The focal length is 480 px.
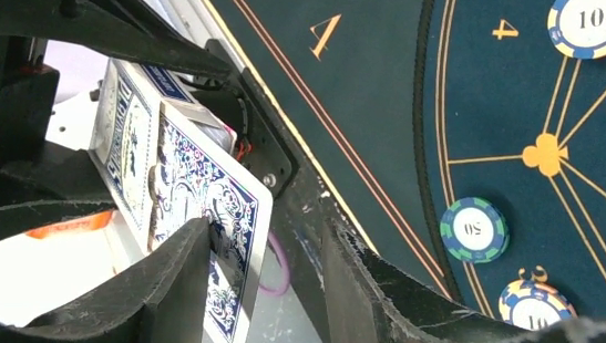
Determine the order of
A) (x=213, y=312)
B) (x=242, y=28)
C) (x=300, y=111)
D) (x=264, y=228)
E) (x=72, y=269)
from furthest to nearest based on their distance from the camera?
(x=72, y=269), (x=242, y=28), (x=300, y=111), (x=213, y=312), (x=264, y=228)

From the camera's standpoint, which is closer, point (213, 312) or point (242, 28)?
point (213, 312)

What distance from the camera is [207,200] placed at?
145 millimetres

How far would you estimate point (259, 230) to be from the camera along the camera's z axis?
12.7 centimetres

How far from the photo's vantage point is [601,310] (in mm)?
271

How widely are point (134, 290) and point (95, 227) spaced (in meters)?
0.858

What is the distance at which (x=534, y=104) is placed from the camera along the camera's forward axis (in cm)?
28.4

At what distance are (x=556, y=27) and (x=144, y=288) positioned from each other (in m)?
0.253

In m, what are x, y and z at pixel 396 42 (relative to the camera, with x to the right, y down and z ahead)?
(0.067, -0.094, 0.354)

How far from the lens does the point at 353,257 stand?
10.7 centimetres

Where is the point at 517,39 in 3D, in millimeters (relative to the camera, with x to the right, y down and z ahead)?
(124, -77, 286)

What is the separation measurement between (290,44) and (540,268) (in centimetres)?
27.8

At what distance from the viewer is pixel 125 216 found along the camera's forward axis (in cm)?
20.1

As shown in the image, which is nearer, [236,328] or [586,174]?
[236,328]

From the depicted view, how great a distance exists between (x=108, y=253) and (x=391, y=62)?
80.0 cm

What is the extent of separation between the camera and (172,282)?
90mm

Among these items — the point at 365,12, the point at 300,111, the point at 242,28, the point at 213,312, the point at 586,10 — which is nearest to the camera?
the point at 213,312

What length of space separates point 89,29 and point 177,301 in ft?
0.405

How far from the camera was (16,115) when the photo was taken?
0.194 metres

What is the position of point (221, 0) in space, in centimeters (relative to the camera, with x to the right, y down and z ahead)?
(-9.2, -19.0, 52.6)

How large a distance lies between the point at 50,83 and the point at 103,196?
5.7cm

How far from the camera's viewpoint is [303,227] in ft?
1.517

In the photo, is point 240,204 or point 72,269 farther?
point 72,269
